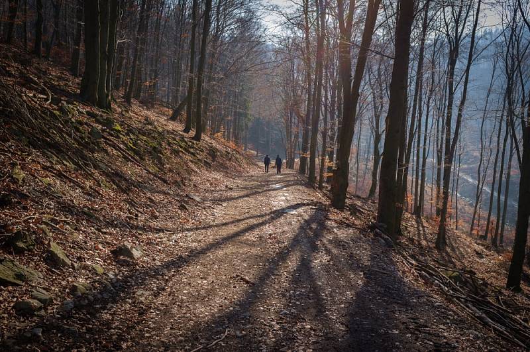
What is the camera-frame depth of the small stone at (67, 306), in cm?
352.5
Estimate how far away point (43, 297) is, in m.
3.410
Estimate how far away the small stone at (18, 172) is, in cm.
523.4
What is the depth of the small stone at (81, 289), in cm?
391.1
